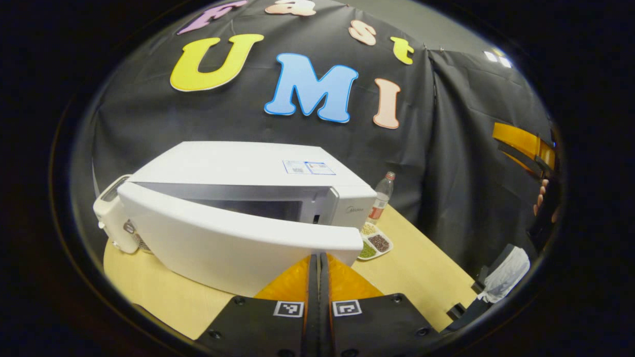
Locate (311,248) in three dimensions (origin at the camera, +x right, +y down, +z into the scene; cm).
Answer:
(-0.5, 6.9, 13.1)

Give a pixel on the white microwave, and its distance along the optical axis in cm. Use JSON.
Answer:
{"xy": [233, 162], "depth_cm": 27.0}

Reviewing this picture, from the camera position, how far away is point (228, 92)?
1.471ft

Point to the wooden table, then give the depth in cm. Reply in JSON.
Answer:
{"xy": [419, 267], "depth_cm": 39.2}

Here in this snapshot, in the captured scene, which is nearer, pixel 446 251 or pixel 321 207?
pixel 321 207

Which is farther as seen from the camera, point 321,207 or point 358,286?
point 321,207

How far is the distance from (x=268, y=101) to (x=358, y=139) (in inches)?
17.49

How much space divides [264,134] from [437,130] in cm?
96.3

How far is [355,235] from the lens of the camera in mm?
148

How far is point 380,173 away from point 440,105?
66.4 cm

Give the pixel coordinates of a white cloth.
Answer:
[508,275]

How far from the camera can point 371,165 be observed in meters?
0.800

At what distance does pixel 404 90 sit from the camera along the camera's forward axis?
2.359 feet

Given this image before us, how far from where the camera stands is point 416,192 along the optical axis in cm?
90.3

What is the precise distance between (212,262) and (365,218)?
0.259 m

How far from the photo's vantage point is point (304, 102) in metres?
0.587

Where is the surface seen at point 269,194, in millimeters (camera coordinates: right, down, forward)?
(-68, 25, 227)

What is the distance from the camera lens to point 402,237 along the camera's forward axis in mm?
541

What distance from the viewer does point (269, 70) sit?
1.557 ft

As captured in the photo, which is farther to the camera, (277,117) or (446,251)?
(446,251)
